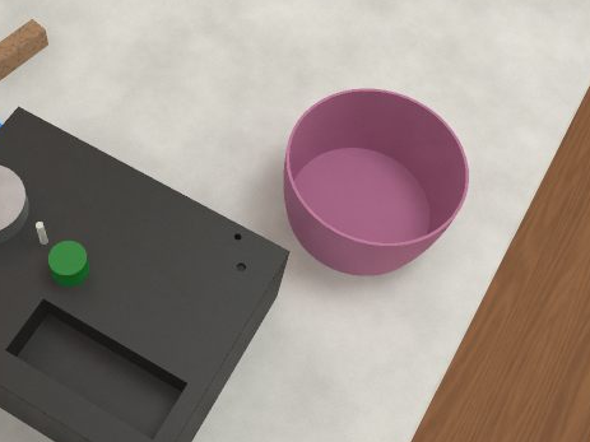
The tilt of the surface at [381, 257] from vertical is 4°.
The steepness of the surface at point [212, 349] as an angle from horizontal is 0°.
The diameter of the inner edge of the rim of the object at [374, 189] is 105 millimetres.
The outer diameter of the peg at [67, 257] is 20 millimetres.
